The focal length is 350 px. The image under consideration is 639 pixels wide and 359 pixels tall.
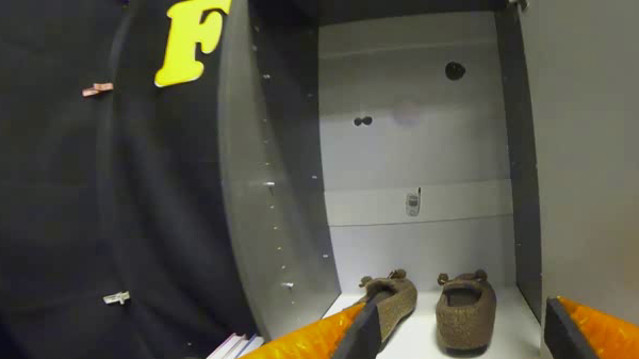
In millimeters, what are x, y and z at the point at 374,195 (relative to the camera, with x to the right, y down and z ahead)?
(97, 33, 621)

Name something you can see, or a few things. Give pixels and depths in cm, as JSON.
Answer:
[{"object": "bottom shelf", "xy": [422, 352], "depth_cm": 37.4}, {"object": "grey shoe cabinet", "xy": [273, 188], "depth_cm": 49.8}]

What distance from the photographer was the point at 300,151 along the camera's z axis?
57.7cm

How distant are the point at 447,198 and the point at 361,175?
0.16 metres

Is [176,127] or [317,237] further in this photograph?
[176,127]

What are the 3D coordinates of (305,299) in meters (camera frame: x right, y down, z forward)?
(-0.037, 0.216, 0.536)

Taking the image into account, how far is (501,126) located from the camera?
527 millimetres

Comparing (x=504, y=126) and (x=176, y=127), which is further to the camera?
(x=176, y=127)

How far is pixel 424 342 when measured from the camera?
39.5 cm

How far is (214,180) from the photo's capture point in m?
0.89

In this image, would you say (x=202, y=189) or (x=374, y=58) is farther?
(x=202, y=189)

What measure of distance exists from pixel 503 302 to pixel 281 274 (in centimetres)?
34.4

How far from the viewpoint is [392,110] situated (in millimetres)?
590

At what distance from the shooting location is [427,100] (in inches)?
22.30

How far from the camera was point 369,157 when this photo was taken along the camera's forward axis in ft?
2.01

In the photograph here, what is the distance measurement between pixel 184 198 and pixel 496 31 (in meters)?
0.86

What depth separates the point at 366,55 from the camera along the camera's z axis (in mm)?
596

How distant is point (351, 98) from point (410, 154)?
0.16 meters
